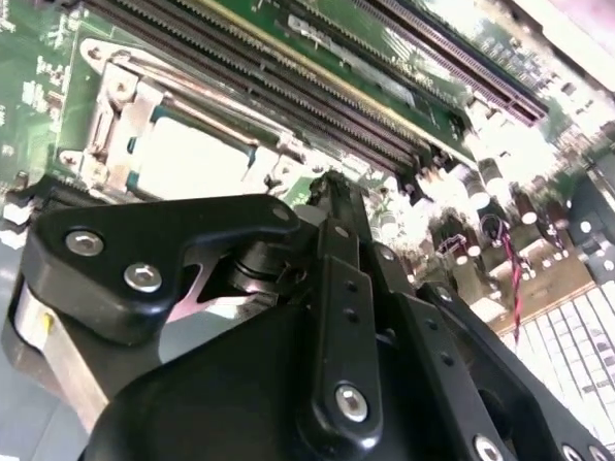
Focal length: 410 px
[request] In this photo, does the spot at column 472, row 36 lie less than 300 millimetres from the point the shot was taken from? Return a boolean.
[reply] true
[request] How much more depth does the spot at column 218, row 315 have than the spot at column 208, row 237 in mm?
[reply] 166
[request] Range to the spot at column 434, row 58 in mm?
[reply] 133
